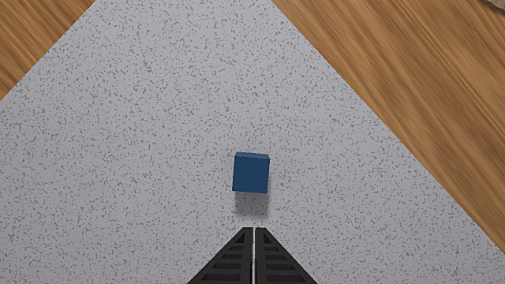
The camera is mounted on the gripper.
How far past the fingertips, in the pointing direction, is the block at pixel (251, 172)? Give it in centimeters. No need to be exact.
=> 9 cm.
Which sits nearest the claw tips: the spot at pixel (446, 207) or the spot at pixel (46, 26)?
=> The spot at pixel (446, 207).
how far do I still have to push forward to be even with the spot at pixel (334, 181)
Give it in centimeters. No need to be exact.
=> 12 cm.
